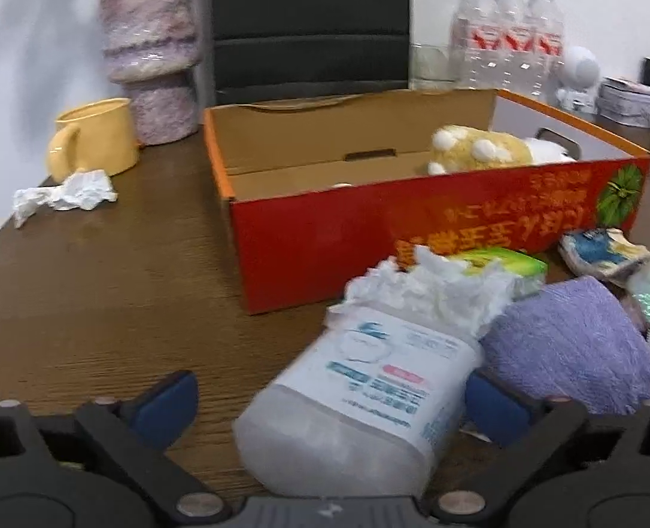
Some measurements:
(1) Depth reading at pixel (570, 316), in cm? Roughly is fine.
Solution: About 21 centimeters
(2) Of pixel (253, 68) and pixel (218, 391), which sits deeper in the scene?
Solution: Pixel (253, 68)
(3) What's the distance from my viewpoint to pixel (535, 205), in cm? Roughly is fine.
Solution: About 27 centimeters
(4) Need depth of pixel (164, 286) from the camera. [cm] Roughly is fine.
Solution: About 28 centimeters
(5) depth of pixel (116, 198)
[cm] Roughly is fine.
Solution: About 41 centimeters
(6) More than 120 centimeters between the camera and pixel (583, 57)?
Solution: Nope
